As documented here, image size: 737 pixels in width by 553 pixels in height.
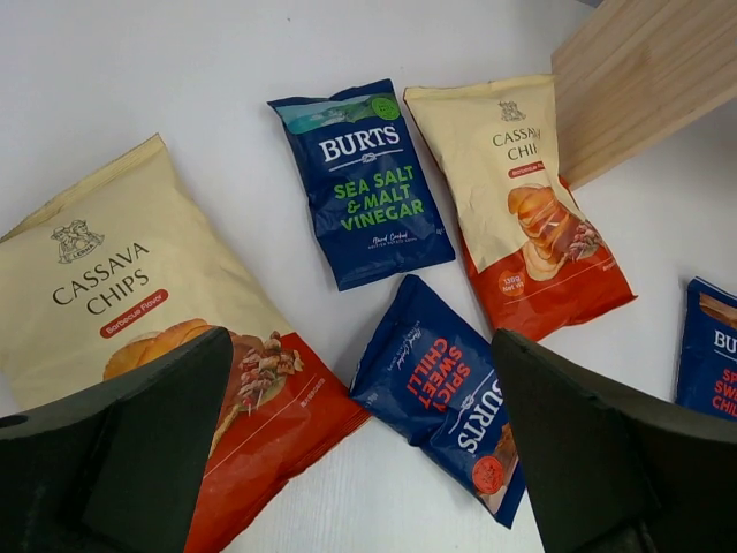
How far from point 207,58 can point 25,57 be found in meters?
0.148

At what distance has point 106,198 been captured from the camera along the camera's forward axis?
323 mm

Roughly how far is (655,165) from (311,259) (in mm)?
497

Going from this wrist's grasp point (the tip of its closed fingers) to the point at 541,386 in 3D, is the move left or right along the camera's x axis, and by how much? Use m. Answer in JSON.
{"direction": "right", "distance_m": 0.044}

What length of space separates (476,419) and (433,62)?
39.8 cm

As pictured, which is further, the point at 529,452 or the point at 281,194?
the point at 281,194

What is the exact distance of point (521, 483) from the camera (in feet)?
1.271

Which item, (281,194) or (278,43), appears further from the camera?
(278,43)

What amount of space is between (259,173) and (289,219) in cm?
5.2

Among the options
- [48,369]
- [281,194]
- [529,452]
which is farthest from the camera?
[281,194]

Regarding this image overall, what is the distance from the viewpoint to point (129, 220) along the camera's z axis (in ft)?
1.058

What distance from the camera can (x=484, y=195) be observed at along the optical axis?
1.421 ft

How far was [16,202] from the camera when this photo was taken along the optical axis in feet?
1.140

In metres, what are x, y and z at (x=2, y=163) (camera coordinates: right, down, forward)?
(-0.291, -0.093, 0.352)

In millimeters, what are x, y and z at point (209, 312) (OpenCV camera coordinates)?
(-118, 24, 329)

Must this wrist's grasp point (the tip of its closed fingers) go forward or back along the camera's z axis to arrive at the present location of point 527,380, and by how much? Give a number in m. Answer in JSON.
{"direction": "back", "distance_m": 0.031}

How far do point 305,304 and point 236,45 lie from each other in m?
0.271

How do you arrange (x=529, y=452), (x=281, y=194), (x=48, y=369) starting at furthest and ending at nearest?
(x=281, y=194) > (x=48, y=369) > (x=529, y=452)

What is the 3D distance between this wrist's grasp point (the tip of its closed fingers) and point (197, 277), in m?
0.223

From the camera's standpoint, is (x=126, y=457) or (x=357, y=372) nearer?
(x=126, y=457)

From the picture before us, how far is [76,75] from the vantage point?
38.7 centimetres

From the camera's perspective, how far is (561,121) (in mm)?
553

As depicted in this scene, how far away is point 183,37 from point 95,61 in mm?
83

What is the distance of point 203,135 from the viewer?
41.0 cm

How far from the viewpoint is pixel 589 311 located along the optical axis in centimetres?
46.9

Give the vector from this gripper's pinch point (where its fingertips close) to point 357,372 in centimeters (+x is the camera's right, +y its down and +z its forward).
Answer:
(-0.9, 5.7, 22.5)

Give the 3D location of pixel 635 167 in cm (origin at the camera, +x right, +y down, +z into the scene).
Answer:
(34.9, -14.9, 58.6)
